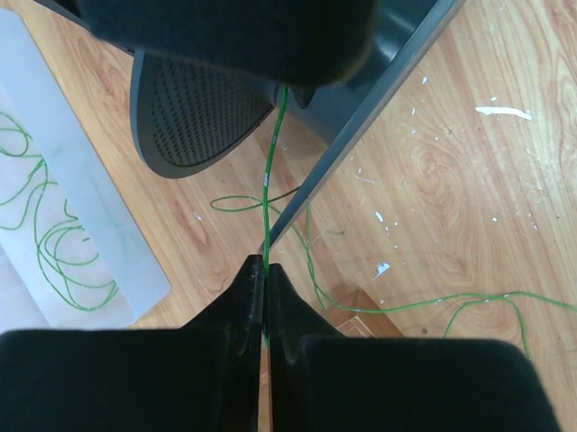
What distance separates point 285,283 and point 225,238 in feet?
0.74

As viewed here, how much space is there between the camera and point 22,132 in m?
0.35

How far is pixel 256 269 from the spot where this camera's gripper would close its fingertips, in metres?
0.02

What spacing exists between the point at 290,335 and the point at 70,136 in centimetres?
32.4

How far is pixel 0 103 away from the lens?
352mm

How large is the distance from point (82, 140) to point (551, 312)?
39.9 cm

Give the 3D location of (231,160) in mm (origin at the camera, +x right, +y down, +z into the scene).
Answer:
(-47, -45, 316)

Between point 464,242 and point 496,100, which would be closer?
point 496,100

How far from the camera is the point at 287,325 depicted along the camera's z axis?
0.08 m

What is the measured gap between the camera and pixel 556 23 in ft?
0.81

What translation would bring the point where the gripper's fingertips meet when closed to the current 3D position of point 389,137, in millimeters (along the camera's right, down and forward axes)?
(81, -77, 135)

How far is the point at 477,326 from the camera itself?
30.4 centimetres

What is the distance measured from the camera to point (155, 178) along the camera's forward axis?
1.105ft

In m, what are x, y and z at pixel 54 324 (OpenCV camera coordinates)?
(-0.257, 0.119, 0.408)

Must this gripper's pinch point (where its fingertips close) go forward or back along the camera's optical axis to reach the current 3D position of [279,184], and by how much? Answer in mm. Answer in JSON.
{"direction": "forward", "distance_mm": 163}

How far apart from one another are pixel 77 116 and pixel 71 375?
0.37m

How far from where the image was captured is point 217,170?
0.32 metres

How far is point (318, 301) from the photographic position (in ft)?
1.05

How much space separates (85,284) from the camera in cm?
38.1

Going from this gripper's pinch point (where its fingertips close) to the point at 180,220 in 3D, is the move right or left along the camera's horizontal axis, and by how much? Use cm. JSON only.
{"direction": "left", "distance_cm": 8.7}

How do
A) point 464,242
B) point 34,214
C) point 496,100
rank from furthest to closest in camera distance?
point 34,214 → point 464,242 → point 496,100

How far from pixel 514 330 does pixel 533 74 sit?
0.18 metres

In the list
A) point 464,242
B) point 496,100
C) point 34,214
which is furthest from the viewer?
point 34,214

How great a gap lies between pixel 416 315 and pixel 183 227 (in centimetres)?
20.9

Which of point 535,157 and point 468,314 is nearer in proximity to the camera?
point 535,157

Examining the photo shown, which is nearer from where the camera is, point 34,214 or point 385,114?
point 385,114

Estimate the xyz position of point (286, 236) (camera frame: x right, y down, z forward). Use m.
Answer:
(-0.002, 0.017, 0.322)
